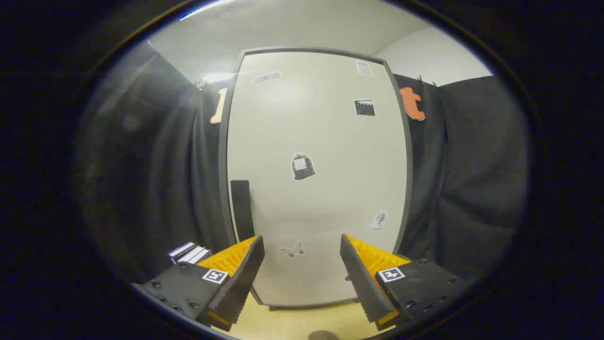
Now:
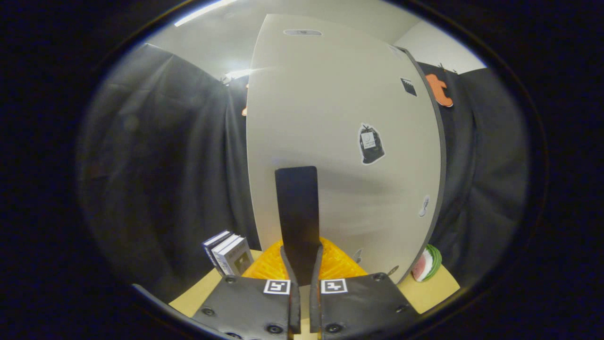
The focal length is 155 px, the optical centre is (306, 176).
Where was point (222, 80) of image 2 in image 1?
[196, 84]
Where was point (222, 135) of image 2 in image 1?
[189, 141]
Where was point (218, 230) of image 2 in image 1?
[183, 241]
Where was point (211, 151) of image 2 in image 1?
[176, 158]
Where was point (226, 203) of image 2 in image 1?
[189, 212]
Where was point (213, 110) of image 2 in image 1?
[183, 114]
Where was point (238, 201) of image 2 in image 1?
[201, 210]
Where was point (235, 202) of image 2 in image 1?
[198, 211]
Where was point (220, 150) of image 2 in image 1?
[185, 157]
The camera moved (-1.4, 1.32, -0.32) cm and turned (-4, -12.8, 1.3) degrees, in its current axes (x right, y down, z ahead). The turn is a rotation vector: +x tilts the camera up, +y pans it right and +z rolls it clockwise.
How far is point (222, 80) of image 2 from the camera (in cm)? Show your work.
Match in image 1: (196, 84)
Lens distortion: too large to triangulate
Depth by eye ≈ 72.4 cm
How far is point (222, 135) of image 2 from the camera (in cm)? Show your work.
Match in image 1: (189, 141)
Lens distortion: too large to triangulate
Depth by eye ≈ 82.0 cm
